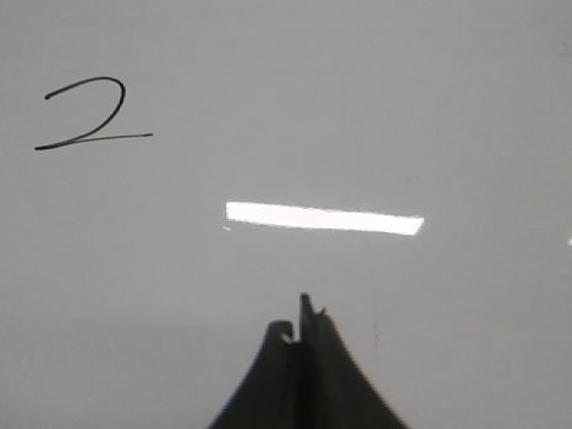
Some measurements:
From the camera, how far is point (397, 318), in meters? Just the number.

0.368

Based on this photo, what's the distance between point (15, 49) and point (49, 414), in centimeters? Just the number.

22.5

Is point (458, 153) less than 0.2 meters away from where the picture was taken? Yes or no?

No.

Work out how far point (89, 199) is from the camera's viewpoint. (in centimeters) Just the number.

37.2

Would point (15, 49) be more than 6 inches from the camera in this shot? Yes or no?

Yes.

